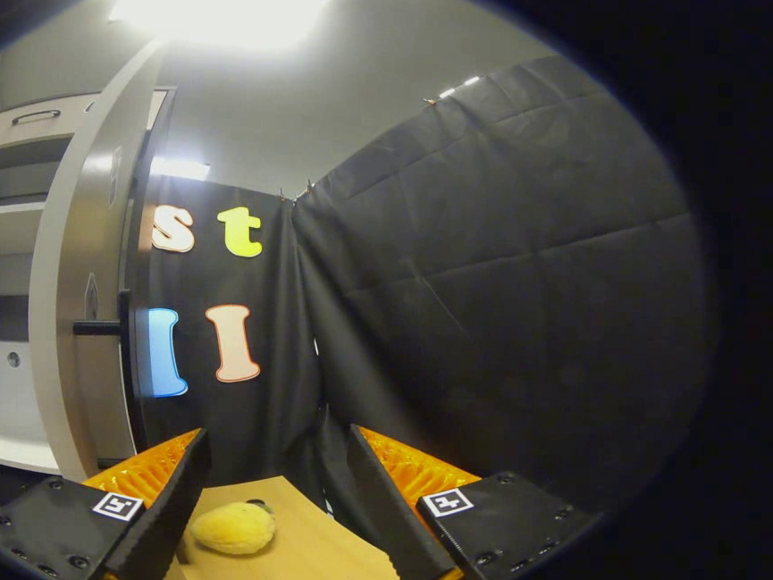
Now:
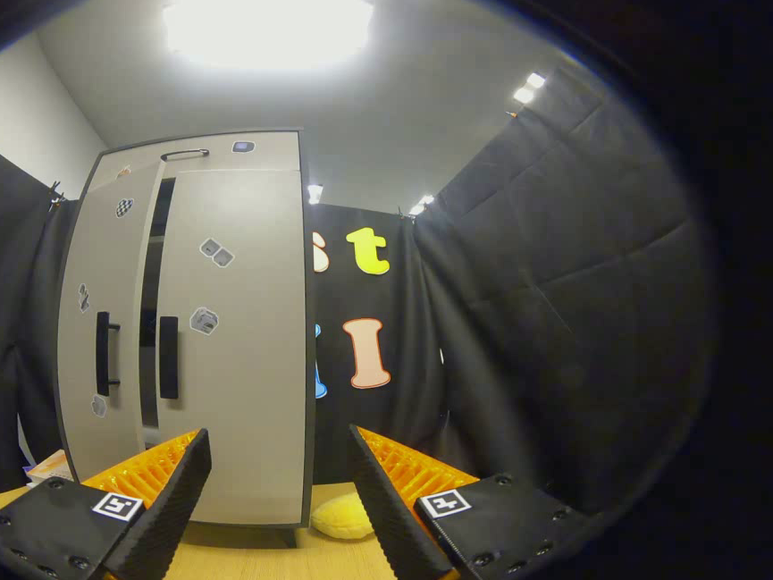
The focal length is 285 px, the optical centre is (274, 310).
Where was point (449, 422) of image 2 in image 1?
[329, 418]
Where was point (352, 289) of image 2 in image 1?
[218, 272]
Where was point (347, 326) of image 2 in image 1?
[210, 313]
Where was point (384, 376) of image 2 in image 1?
[253, 369]
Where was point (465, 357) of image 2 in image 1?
[341, 348]
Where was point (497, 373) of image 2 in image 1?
[380, 366]
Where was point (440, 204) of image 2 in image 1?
[324, 186]
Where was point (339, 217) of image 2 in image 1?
[214, 195]
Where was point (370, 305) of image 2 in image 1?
[237, 290]
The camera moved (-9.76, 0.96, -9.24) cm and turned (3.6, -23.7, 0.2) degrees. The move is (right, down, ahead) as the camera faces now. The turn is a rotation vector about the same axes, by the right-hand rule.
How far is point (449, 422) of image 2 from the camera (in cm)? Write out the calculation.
Match in image 1: (329, 418)
Lens distortion: too large to triangulate
Estimated depth ≈ 89.2 cm
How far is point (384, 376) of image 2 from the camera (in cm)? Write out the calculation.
Match in image 1: (253, 369)
Lens distortion: too large to triangulate
Estimated depth ≈ 100.1 cm
